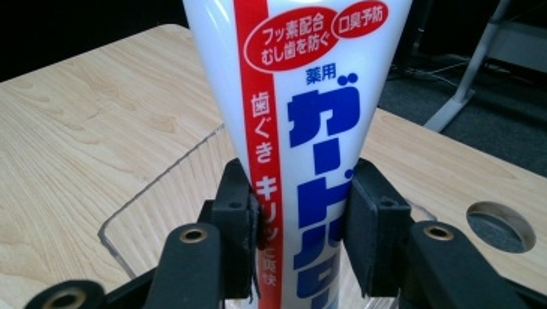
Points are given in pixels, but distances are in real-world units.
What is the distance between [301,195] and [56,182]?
0.965ft

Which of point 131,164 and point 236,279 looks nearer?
point 236,279

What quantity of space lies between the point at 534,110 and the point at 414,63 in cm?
58.1

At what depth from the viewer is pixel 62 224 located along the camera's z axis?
26.1 cm

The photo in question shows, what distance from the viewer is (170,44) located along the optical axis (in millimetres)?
501

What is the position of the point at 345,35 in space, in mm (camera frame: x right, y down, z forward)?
(15, -25, 69)

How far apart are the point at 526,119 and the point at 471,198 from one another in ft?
4.91

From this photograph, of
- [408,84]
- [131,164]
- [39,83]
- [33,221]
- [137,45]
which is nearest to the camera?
[33,221]

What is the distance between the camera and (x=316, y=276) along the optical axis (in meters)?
0.10

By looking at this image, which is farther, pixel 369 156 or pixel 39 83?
pixel 39 83

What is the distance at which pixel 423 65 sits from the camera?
68.39 inches

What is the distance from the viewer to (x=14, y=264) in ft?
0.77

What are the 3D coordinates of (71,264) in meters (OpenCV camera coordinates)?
(-0.149, 0.081, 0.235)

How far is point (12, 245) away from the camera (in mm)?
246

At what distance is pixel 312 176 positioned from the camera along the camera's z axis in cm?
8.2

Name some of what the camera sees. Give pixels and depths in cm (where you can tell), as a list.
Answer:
- clear container (171, 195)
- toothpaste tube (306, 128): 7.6 cm

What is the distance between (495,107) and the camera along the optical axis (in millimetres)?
1498
